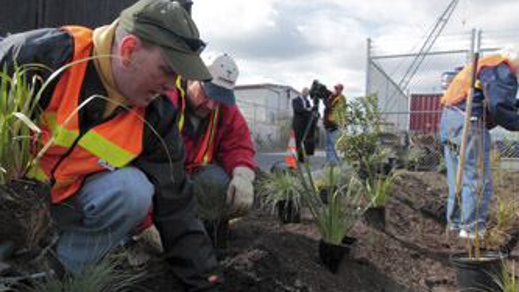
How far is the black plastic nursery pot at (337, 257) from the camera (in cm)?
281.1
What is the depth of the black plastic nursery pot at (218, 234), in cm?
285.9
